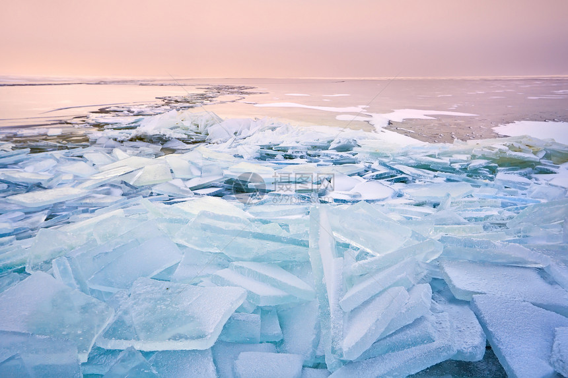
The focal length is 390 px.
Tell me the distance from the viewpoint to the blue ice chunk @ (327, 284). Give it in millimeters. 1553 millimeters
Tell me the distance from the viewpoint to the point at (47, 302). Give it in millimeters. 1504 millimeters
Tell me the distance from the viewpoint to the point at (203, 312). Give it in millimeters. 1472 millimeters
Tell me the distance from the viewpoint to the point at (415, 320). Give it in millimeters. 1466 millimeters
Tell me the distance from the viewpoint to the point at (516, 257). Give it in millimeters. 1679 millimeters
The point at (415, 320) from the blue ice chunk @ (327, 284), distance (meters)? 0.351 meters
